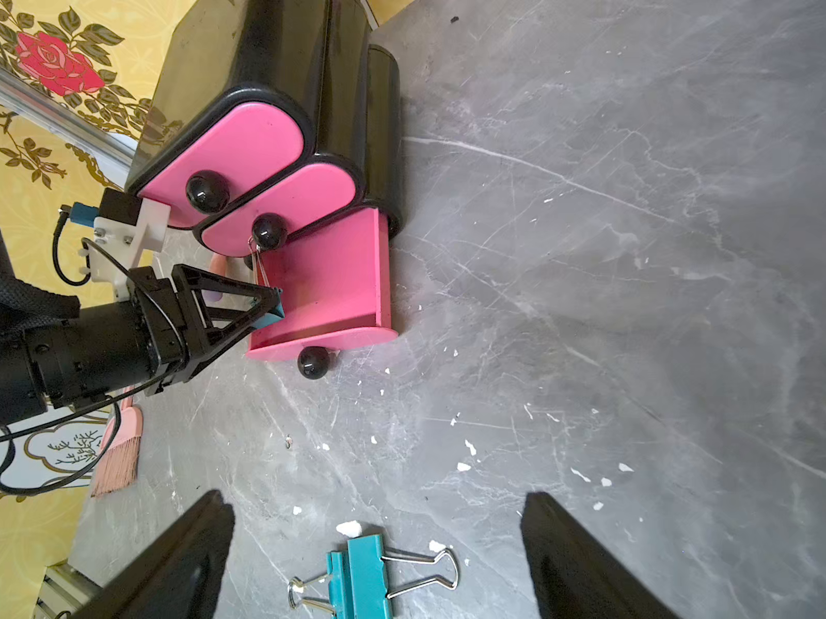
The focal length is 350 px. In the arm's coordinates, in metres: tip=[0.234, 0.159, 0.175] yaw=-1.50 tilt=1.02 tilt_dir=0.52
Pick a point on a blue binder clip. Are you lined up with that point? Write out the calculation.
Blue binder clip: at (361, 596)
Where the gripper would land, going straight down: (525, 490)
Error right in the picture ~ -0.118 m
Error up in the picture ~ -0.068 m
Picture right, in the arm's axes = (cos(yaw), sin(yaw)) = (cos(-1.50), sin(-1.50)) = (0.071, -0.997)
Picture up, in the arm's axes = (-sin(yaw), cos(yaw)) = (0.997, 0.071)
Move = error right * picture right + error up * picture up = -0.118 * (0.071, -0.997) + (-0.068) * (0.997, 0.071) = (-0.076, 0.113) m
Target = tip + move = (0.234, 0.159) + (-0.076, 0.113) = (0.158, 0.272) m
Distance to move = sqrt((-0.076)**2 + 0.113**2) = 0.136 m
Lined up (within 0.02 m)? 0.136 >= 0.02, so no
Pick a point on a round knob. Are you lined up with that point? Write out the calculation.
Round knob: at (206, 185)
Where the gripper would land, going straight down: (525, 490)
Error right in the picture ~ -0.157 m
Error up in the picture ~ 0.191 m
Picture right, in the arm's axes = (cos(yaw), sin(yaw)) = (cos(-1.50), sin(-1.50)) = (0.071, -0.997)
Picture up, in the arm's axes = (-sin(yaw), cos(yaw)) = (0.997, 0.071)
Move = error right * picture right + error up * picture up = -0.157 * (0.071, -0.997) + 0.191 * (0.997, 0.071) = (0.179, 0.170) m
Target = tip + move = (0.234, 0.159) + (0.179, 0.170) = (0.413, 0.329) m
Distance to move = sqrt(0.179**2 + 0.170**2) = 0.247 m
Lined up (within 0.02 m)? 0.247 >= 0.02, so no
